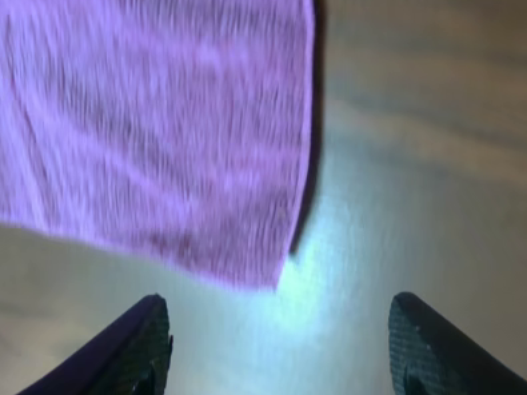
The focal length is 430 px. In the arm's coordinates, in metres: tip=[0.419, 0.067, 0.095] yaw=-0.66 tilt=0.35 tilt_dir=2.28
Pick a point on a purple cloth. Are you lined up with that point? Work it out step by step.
Purple cloth: at (83, 58)
Spot straight below the gripper: (358, 166)
Gap right in the picture ≈ -0.144 m
Gap up in the picture ≈ 0.041 m
Picture right, in the arm's axes = (cos(yaw), sin(yaw)) = (cos(-0.66), sin(-0.66)) = (0.790, -0.613)
Picture up, in the arm's axes = (-sin(yaw), cos(yaw)) = (0.613, 0.790)
Move = gap right * picture right + gap up * picture up = -0.144 * (0.790, -0.613) + 0.041 * (0.613, 0.790) = (-0.089, 0.121) m
Goal = tip + move = (0.419, 0.067) + (-0.089, 0.121) = (0.330, 0.188) m
Distance to move = sqrt((-0.089)^2 + 0.121^2) = 0.150 m
Lined up (within 0.02 m)? 0.150 >= 0.02, so no
